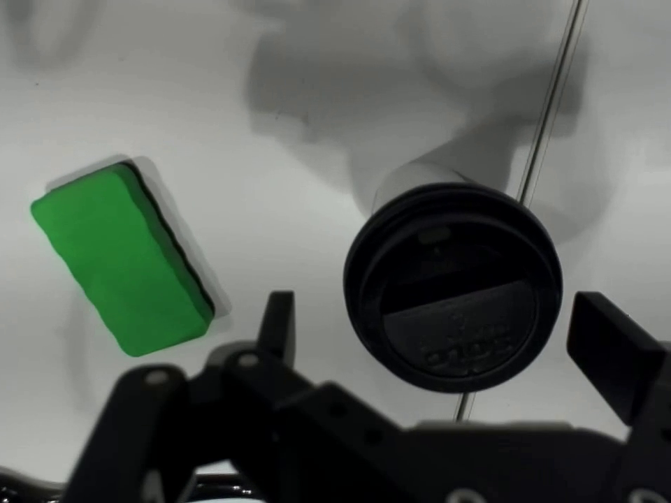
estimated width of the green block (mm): 57
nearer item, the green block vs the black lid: black lid
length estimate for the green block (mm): 104
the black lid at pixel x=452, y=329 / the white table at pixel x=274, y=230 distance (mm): 136
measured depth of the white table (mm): 285
